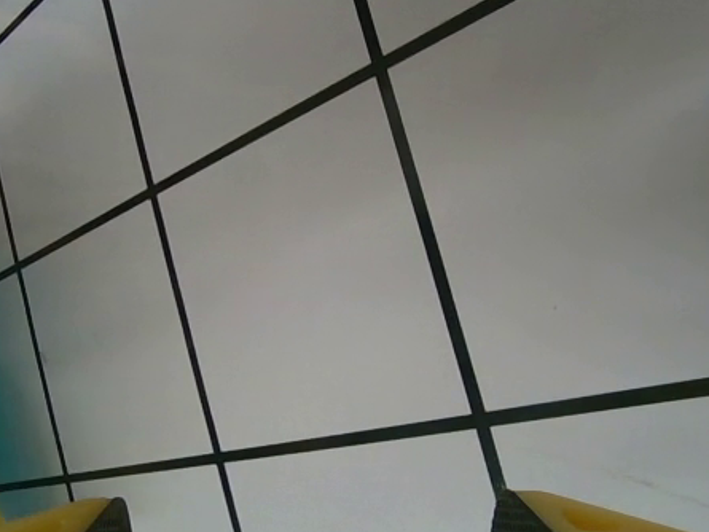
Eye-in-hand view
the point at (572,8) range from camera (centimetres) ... 15.2
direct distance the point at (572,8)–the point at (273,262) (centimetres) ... 10.8
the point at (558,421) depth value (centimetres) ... 15.8
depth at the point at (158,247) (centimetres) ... 22.9
